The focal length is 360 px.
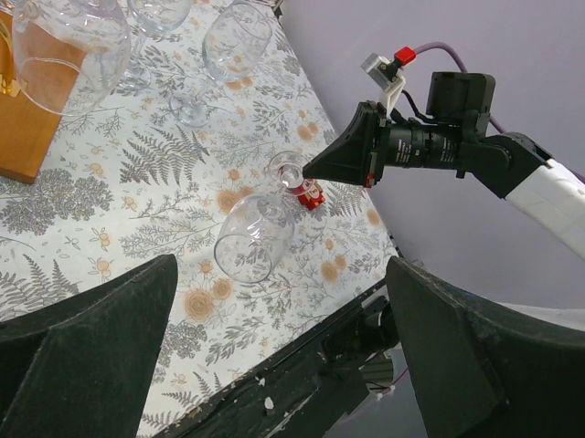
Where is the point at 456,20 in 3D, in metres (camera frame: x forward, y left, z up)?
(0.650, -0.314, 0.371)

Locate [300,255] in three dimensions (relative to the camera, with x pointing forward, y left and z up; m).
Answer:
(0.617, -0.026, -0.058)

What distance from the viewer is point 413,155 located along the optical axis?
1.466 feet

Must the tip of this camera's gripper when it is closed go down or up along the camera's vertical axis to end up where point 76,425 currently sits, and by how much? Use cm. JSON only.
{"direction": "down", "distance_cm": 2.8}

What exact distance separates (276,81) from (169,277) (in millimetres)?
713

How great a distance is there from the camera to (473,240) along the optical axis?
74.5cm

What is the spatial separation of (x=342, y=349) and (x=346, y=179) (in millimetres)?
288

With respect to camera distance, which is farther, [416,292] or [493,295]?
[493,295]

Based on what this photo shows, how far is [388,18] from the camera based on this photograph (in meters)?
0.744

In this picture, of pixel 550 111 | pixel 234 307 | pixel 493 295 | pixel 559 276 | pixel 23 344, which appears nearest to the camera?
pixel 23 344

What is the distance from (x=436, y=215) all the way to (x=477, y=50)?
0.328m

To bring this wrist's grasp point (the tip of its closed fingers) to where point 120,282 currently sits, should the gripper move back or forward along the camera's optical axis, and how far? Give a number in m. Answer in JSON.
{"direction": "back", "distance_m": 0.040}

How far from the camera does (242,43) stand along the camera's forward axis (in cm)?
72.2

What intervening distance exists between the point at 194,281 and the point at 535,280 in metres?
0.645

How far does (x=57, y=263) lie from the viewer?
15.37 inches

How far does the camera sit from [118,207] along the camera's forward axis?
1.498ft

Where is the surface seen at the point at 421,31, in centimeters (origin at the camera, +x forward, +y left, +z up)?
(70.0, -26.9, 37.7)

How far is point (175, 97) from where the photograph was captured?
582 millimetres

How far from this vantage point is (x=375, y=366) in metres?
0.628

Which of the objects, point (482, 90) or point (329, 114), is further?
point (329, 114)

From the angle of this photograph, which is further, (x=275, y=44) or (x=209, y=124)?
(x=275, y=44)

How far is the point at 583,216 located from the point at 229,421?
462 mm

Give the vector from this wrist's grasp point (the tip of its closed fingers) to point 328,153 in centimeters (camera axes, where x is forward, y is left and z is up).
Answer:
(32.3, -5.8, 10.8)

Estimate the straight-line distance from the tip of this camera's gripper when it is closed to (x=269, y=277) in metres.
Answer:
0.418

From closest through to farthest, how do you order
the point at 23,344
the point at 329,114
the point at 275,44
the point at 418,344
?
the point at 23,344 → the point at 418,344 → the point at 275,44 → the point at 329,114

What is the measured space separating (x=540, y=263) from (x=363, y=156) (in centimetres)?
47.2

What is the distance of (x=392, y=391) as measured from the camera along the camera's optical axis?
0.625 metres
